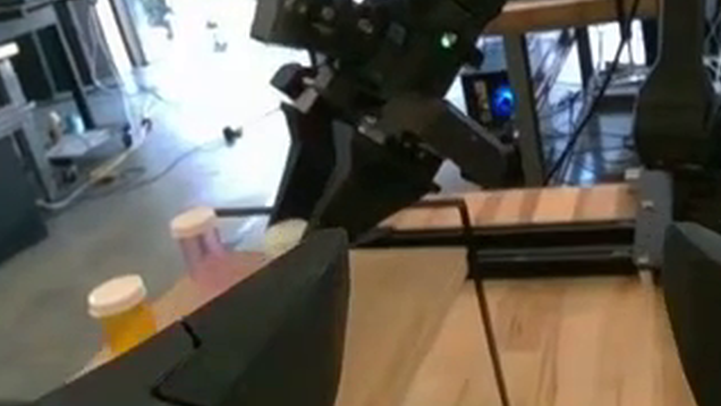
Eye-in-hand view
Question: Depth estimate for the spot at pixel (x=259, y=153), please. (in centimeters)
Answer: 385.7 centimeters

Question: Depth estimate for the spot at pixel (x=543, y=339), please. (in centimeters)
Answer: 60.7 centimeters

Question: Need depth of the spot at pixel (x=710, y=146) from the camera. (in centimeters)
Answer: 56.7 centimeters

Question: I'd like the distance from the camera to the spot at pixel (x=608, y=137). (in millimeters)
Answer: 2758 millimeters

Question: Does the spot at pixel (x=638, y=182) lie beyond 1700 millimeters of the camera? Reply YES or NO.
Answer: NO

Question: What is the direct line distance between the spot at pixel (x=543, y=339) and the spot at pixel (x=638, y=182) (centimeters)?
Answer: 26.2 centimeters

